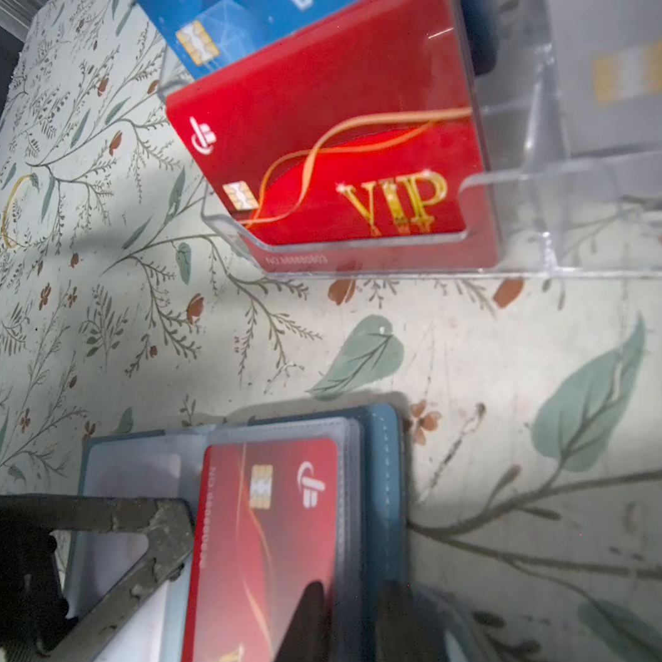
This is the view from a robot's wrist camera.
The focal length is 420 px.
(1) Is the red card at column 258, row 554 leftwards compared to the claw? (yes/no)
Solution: yes
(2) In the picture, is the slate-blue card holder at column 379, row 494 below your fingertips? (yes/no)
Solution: no
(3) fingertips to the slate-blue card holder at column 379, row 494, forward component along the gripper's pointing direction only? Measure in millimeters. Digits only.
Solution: 18
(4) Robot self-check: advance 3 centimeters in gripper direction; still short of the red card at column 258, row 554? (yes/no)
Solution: no
